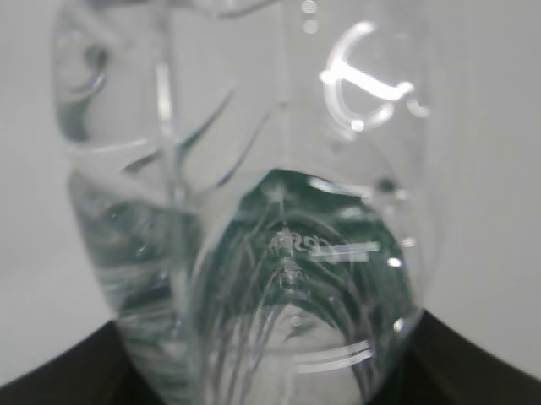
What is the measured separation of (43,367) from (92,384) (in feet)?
0.040

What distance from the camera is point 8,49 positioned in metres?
0.220

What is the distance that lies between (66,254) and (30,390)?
235 millimetres

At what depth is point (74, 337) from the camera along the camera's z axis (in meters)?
0.286

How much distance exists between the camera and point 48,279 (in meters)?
0.261

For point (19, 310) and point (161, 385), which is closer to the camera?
point (161, 385)

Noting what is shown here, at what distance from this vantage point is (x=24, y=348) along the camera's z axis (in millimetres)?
244

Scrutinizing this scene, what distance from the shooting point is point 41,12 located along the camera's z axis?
0.786ft

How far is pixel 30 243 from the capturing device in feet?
0.801

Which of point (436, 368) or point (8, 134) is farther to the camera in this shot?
point (8, 134)

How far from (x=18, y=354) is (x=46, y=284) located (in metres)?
0.041

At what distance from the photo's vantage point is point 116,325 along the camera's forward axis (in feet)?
0.277

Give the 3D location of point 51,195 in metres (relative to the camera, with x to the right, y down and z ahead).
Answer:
(-0.136, 0.005, 0.256)

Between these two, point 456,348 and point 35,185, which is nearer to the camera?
point 456,348

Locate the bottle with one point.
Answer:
[254, 212]

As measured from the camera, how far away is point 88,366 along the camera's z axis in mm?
69

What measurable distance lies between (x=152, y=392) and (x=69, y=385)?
0.022 meters

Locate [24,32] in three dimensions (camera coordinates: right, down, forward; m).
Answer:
(-0.136, -0.085, 0.229)
